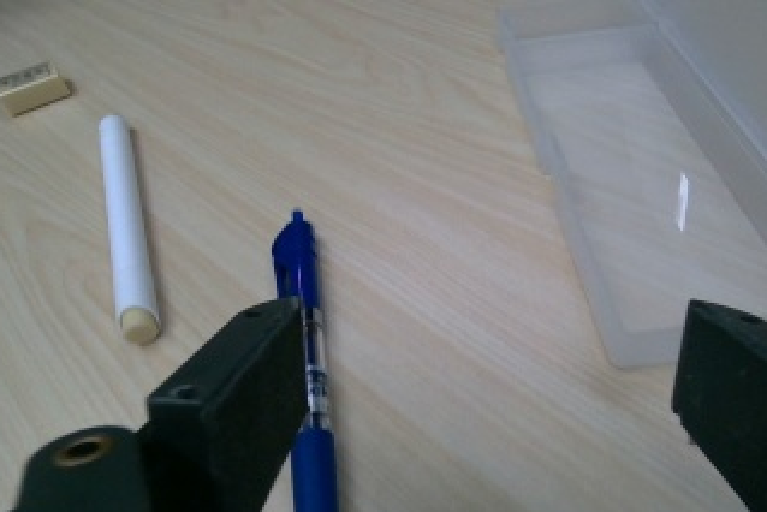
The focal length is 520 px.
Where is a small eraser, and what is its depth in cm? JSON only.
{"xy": [30, 87], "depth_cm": 28.1}
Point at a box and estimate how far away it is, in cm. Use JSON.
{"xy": [739, 118], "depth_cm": 21.3}
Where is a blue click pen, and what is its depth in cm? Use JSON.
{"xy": [313, 469], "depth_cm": 14.0}
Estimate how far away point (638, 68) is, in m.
0.262
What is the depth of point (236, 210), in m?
0.220
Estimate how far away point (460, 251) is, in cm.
19.5
